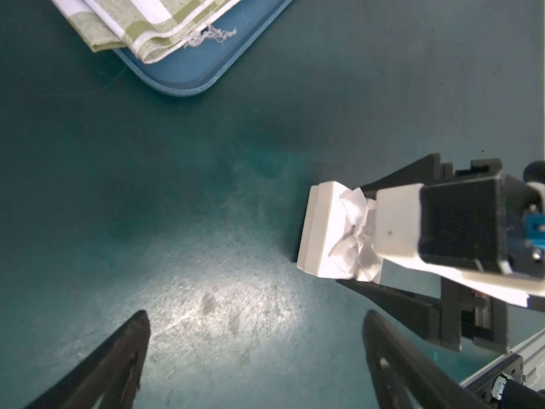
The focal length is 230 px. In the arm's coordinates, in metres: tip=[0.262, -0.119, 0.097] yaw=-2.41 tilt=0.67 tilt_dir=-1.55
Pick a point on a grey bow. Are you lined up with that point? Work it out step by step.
Grey bow: at (353, 254)
Where the gripper would land, going straight down: (202, 270)
Error right in the image ≈ 0.111 m
Error up in the image ≈ 0.008 m
Image right, in the arm's axes = (cos(yaw), sin(yaw)) = (cos(-2.41), sin(-2.41)) = (-0.744, -0.668)
Image up, in the arm's axes = (-sin(yaw), cos(yaw)) = (0.668, -0.744)
Move = error right × image right + error up × image up = 0.111 × (-0.744, -0.668) + 0.008 × (0.668, -0.744) = (-0.077, -0.080) m
Goal = tip + move = (0.262, -0.119) + (-0.077, -0.080) = (0.185, -0.199) m
Length of the move = √((-0.077)² + (-0.080)²) = 0.111 m
Lined up (within 0.02 m)? 0.111 ≥ 0.02, so no
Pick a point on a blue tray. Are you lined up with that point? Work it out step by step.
Blue tray: at (191, 69)
Where the gripper would land, going straight down: (202, 270)
Error right in the image ≈ -0.010 m
Error up in the image ≈ 0.139 m
Image right, in the arm's axes = (cos(yaw), sin(yaw)) = (cos(-2.41), sin(-2.41)) = (-0.744, -0.668)
Image up, in the arm's axes = (-sin(yaw), cos(yaw)) = (0.668, -0.744)
Move = error right × image right + error up × image up = -0.010 × (-0.744, -0.668) + 0.139 × (0.668, -0.744) = (0.100, -0.097) m
Goal = tip + move = (0.262, -0.119) + (0.100, -0.097) = (0.362, -0.216) m
Length of the move = √(0.100² + (-0.097)²) = 0.139 m
Lined up (within 0.02 m)? 0.139 ≥ 0.02, so no
